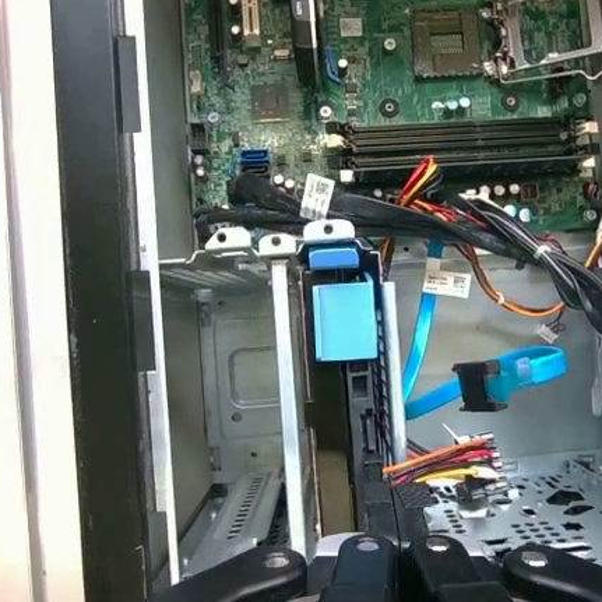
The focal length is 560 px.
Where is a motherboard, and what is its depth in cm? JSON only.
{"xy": [347, 69], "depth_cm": 33.0}
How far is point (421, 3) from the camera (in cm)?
33.9
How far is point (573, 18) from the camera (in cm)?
33.8
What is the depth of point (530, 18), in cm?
33.9
